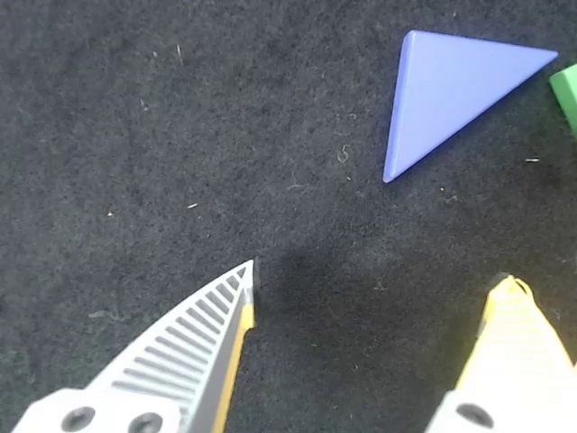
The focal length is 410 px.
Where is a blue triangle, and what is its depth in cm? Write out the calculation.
Pixel: (452, 77)
Edges: (407, 33), (472, 119)
Span in pixels = √((472 - 407)² + (119 - 33)²) = 108 px
Physical span ≈ 3.4 cm
Depth = focal length × physical span / span in pixels = 410 × 3.4 / 108 = 12.9 cm
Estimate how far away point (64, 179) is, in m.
0.138
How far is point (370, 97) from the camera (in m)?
0.137
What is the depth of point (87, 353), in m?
0.140
